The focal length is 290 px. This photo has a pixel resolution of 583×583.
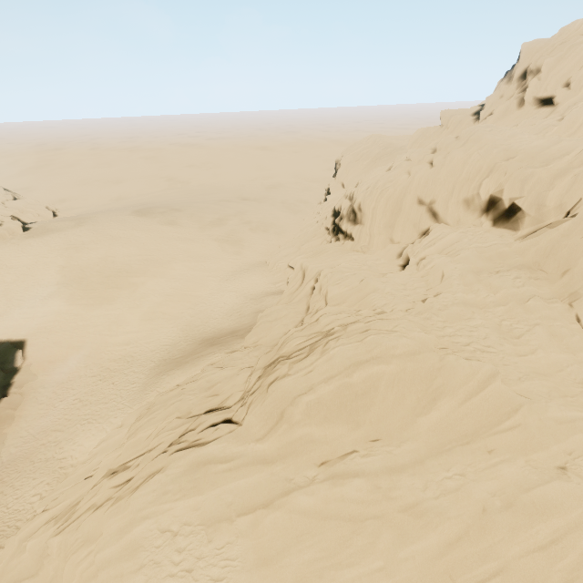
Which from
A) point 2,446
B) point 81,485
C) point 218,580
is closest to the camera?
point 218,580

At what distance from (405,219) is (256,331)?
16.2 m

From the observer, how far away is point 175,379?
2545 cm

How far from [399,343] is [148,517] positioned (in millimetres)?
11653

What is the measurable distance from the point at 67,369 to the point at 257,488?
25.6 meters

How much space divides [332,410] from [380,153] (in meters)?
49.0

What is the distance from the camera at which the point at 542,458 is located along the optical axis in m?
10.7

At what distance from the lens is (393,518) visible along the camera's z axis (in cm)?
1088

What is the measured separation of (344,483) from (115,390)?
75.7ft

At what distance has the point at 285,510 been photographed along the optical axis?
10945 mm

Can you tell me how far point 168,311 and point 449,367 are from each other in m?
30.5

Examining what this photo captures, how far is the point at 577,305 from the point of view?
687 inches

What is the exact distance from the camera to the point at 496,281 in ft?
58.6

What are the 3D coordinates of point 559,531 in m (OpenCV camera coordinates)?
(8.74, 7.82, 9.50)

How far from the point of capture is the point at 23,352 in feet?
91.5

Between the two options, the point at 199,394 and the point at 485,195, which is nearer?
the point at 199,394

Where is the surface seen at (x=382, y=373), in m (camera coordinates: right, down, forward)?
(3.61, 3.25, 11.62)

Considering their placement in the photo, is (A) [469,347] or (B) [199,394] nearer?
(A) [469,347]

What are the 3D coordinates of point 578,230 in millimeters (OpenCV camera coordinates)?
(18040, -3859, 18297)

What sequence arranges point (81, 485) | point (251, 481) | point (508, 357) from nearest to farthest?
point (251, 481)
point (508, 357)
point (81, 485)

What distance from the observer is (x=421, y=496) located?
10.8 metres

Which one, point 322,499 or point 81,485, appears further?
point 81,485

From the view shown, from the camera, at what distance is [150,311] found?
110 ft
